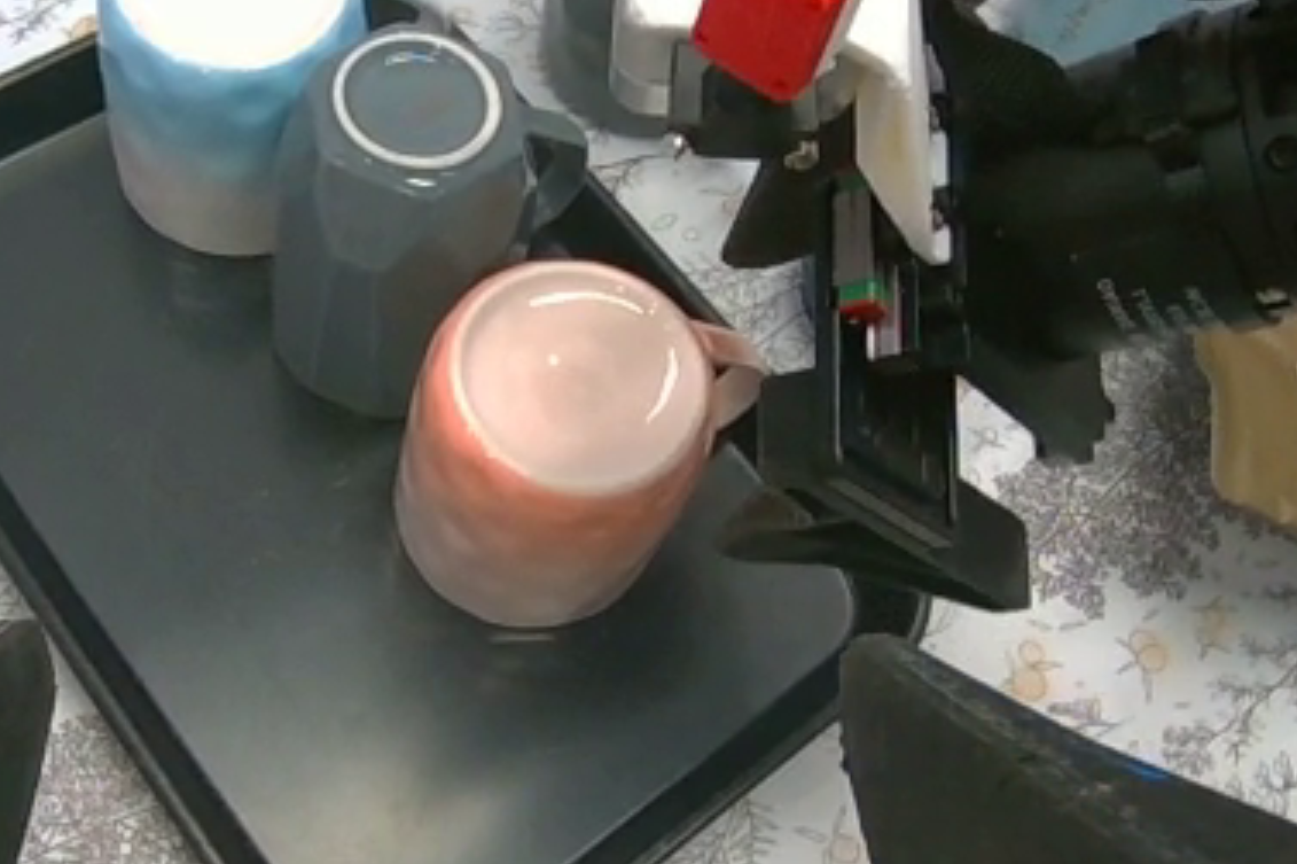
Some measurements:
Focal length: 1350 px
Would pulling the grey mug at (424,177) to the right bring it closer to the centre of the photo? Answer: yes
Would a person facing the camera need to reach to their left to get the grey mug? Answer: no
